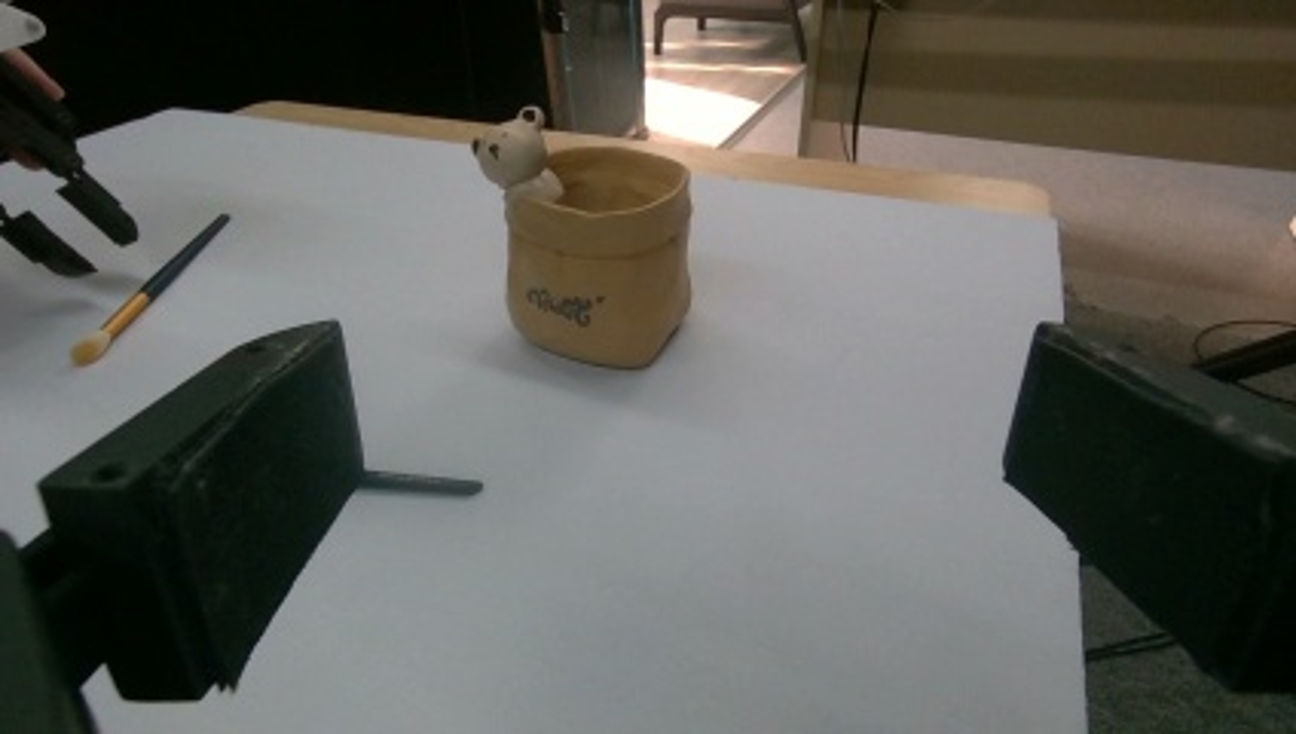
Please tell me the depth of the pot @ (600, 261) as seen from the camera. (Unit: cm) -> Estimated at 26.5 cm.
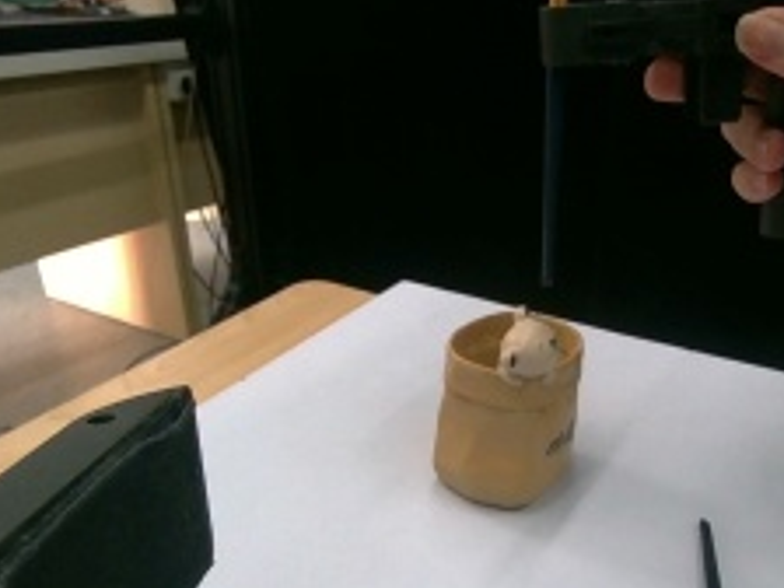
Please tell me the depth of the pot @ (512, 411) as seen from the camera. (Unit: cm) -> Estimated at 37.1 cm.
